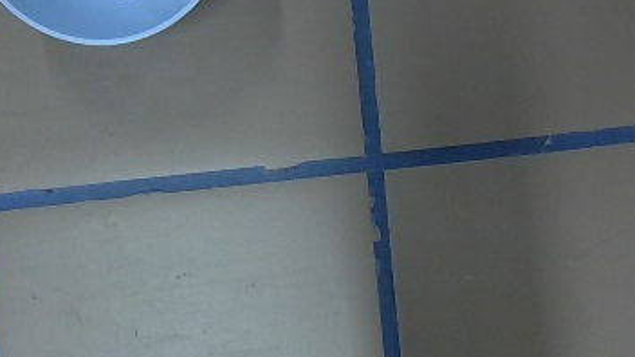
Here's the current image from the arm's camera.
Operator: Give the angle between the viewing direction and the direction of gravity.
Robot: 4 degrees
